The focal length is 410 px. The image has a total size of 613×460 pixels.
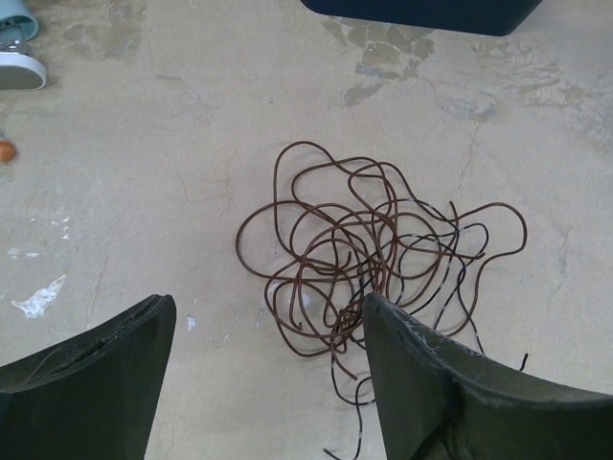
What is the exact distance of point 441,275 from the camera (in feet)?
0.913

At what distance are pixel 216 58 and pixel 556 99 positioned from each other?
0.263 m

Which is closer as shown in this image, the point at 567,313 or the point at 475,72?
the point at 567,313

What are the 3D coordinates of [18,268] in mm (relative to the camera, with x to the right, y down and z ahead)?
(-168, 23, 230)

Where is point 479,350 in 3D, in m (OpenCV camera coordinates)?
(0.112, 0.078, 0.271)

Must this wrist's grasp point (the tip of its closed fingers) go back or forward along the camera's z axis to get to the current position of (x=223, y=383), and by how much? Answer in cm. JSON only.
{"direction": "forward", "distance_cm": 9.0}

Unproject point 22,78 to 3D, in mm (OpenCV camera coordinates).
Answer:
(-173, -92, 242)

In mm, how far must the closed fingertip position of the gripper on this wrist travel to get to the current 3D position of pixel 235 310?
107

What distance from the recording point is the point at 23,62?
0.234 metres

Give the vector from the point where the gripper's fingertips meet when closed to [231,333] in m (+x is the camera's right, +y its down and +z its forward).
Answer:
(-0.031, 0.036, 0.097)

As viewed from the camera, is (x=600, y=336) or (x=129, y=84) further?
(x=600, y=336)

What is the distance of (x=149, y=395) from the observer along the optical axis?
4.68 inches

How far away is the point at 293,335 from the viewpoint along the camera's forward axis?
25.1cm

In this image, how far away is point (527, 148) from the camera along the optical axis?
31.5cm

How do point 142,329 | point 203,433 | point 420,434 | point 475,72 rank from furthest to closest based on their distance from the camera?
point 475,72
point 203,433
point 142,329
point 420,434

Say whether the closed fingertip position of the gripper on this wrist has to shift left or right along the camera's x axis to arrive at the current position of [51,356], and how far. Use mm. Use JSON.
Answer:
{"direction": "left", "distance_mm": 39}

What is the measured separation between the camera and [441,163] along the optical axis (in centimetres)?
29.8

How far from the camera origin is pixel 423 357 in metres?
0.088

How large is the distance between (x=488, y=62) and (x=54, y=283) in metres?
0.345

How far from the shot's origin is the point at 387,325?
0.116 metres

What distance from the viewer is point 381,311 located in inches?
4.88

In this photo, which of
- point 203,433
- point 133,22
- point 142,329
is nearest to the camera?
point 142,329

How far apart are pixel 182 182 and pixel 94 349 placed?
0.604 ft

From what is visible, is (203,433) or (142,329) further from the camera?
(203,433)

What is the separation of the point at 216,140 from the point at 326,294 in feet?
0.405

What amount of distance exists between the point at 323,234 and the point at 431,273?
0.078 meters

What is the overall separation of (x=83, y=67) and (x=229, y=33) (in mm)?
101
